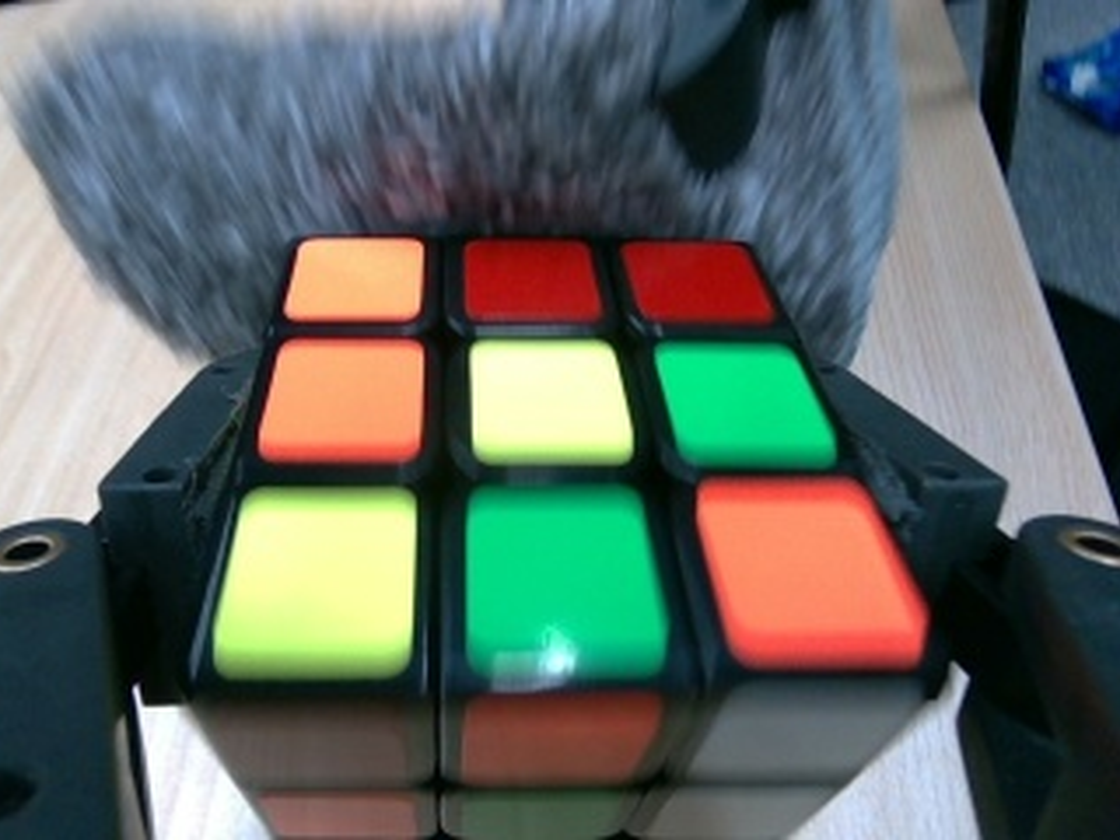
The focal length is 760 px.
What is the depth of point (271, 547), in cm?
6.3
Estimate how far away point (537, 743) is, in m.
0.06
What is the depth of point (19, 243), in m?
0.34
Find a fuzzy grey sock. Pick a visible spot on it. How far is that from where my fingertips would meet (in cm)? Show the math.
Where the fingertips would meet: at (533, 433), depth ~ 11.2 cm
Fuzzy grey sock: at (222, 145), depth ~ 10.1 cm
Ahead = object depth - fingertip depth = 10.1 - 11.2 = -1.1 cm
Right of the fingertips ~ -4.2 cm
Down from the fingertips ~ -3.9 cm
Straight-line distance = sqrt(ahead**2 + right**2 + down**2) = sqrt((-1.1)**2 + (-4.2)**2 + (-3.9)**2) = 5.8 cm
